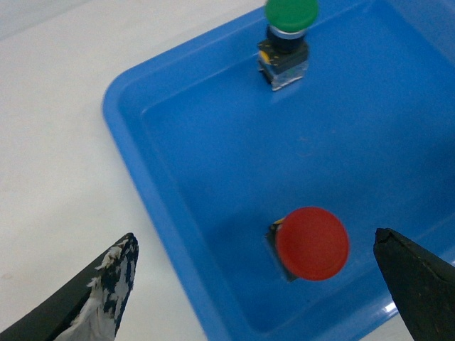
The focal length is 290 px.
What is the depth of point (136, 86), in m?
0.246
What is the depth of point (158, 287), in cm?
21.7
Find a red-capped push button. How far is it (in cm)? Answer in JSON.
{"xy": [312, 244], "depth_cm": 14.6}
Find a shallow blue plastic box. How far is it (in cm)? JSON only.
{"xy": [178, 206], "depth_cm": 22.7}
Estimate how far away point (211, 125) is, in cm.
25.6
